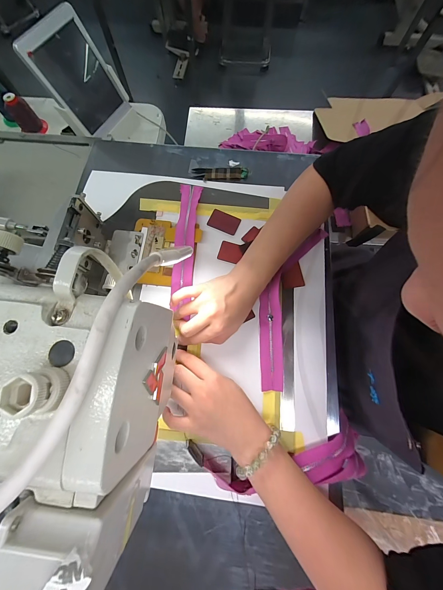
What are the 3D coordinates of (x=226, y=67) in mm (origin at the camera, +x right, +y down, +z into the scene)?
(33, -1671, 1647)

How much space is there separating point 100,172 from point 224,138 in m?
0.538

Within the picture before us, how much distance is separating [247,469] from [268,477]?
25mm

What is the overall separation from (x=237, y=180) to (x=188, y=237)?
5.88 inches

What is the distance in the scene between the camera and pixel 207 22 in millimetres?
1606

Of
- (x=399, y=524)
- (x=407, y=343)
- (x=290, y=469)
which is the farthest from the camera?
(x=399, y=524)

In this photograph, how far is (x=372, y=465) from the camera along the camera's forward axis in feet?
1.814

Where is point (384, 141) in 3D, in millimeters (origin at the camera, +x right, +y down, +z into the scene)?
(194, -187, 290)

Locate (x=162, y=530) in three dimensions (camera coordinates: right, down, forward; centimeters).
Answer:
(-7.2, 27.7, 34.6)

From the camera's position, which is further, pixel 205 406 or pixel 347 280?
pixel 347 280

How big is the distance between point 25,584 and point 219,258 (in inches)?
14.08

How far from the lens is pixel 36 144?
0.465 m

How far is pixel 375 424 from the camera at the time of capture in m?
0.335

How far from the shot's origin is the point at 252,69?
171.3 cm

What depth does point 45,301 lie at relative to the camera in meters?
0.142

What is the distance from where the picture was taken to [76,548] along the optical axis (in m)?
0.129

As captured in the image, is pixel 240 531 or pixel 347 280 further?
pixel 347 280

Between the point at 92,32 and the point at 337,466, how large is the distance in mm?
1993

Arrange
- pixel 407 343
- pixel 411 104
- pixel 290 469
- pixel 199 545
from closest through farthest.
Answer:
pixel 407 343 → pixel 290 469 → pixel 199 545 → pixel 411 104

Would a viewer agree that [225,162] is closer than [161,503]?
No

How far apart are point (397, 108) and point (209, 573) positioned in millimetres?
1346

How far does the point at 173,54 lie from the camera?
5.084 ft

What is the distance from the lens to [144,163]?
1.494 ft
